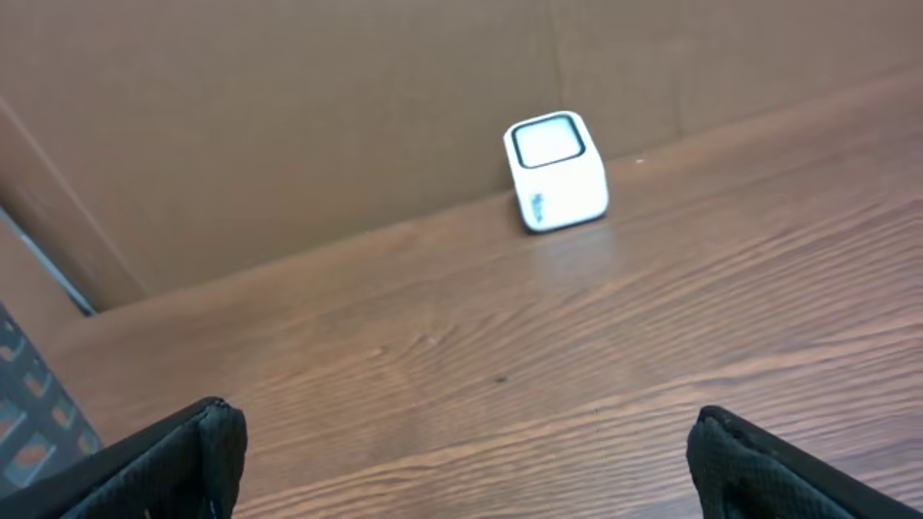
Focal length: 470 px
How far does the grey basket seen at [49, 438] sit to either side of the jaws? Left by 7.9 inches.
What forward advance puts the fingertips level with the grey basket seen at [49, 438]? Approximately 3.7 inches.
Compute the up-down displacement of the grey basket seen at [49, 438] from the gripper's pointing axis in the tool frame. Down by 4.1 inches.
